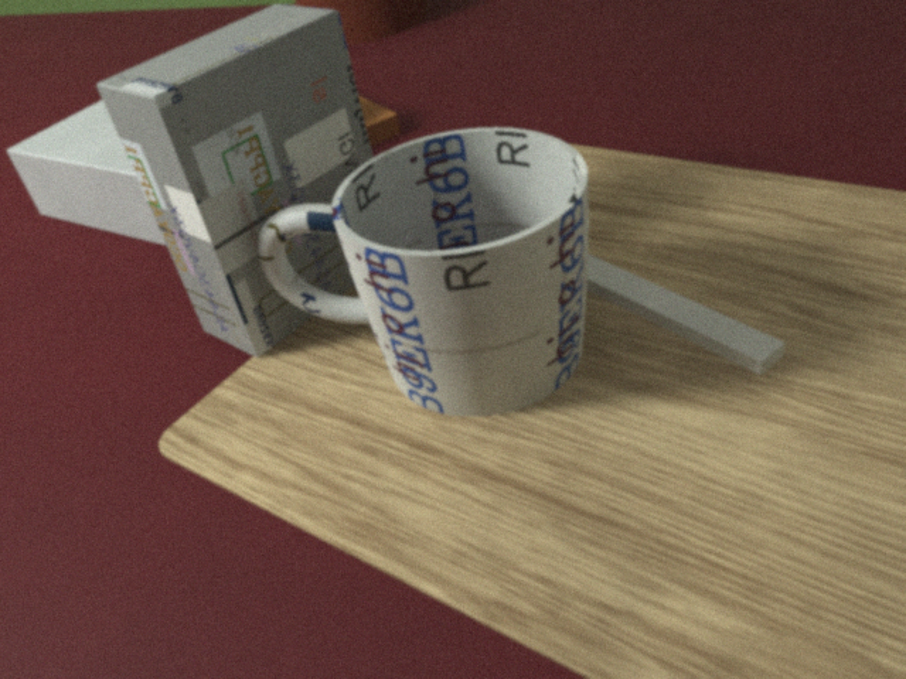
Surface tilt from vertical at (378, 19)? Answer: around 0 deg
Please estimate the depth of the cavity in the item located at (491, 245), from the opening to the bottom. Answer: around 0.067 metres
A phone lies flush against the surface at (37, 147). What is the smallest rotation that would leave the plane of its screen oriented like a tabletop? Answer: around 2 deg
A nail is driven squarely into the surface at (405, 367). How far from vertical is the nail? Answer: around 84 deg
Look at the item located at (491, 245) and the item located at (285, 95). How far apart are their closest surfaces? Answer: around 0.003 metres
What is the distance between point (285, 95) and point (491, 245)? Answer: around 0.113 metres
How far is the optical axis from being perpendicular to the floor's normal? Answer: around 38 deg
